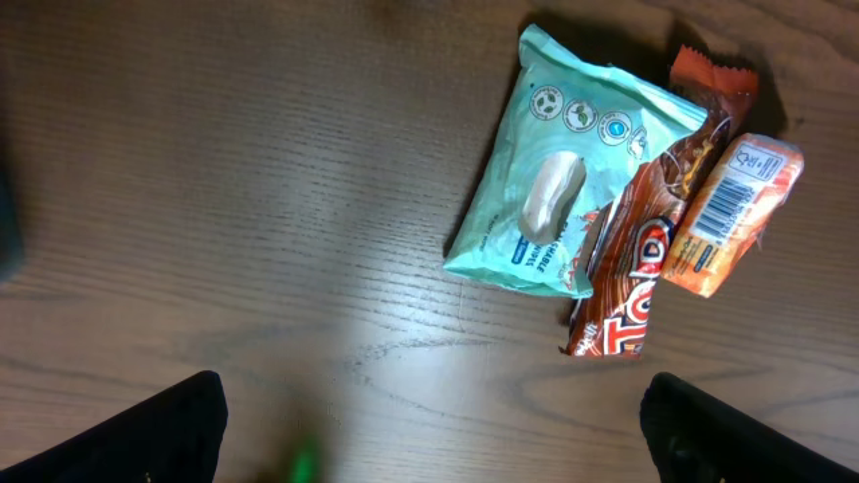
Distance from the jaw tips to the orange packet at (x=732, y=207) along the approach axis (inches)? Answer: 4.7 inches
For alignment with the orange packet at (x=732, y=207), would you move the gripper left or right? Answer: right
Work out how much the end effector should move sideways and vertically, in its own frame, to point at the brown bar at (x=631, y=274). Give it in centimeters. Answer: right by 10.2 centimeters and down by 4.0 centimeters
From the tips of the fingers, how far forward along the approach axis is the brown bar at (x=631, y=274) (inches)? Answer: 4.8 inches
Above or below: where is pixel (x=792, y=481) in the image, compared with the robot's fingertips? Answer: below
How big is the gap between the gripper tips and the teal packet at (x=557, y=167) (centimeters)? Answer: 12.7 centimeters
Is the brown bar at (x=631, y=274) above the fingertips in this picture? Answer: yes
